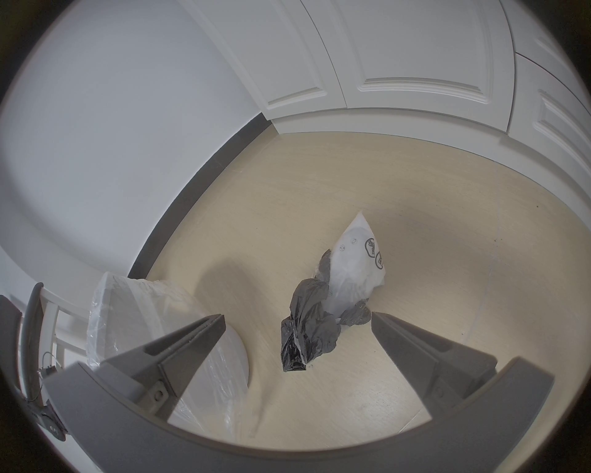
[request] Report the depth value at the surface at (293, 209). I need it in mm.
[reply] 377 millimeters
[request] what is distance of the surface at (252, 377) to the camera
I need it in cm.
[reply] 22.3 centimeters
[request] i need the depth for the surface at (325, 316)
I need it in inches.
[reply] 5.0 inches
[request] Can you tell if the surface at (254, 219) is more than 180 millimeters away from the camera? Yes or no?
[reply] yes
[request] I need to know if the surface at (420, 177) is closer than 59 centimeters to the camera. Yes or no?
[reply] yes
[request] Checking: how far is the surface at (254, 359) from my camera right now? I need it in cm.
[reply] 24.0 centimeters
